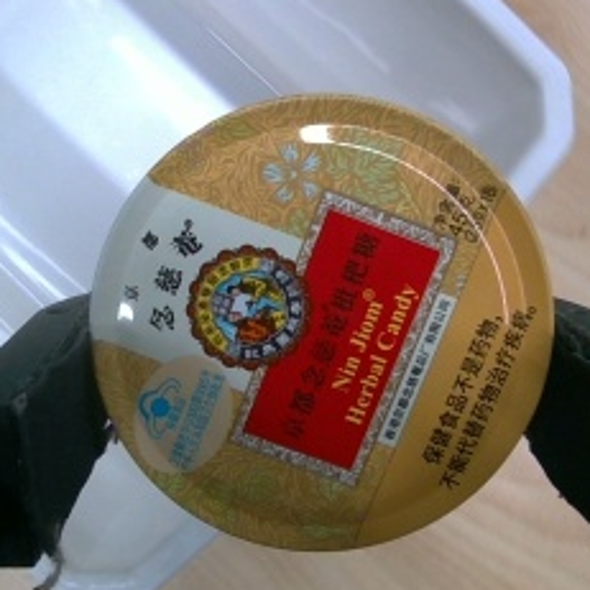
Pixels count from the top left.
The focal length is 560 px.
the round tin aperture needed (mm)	63
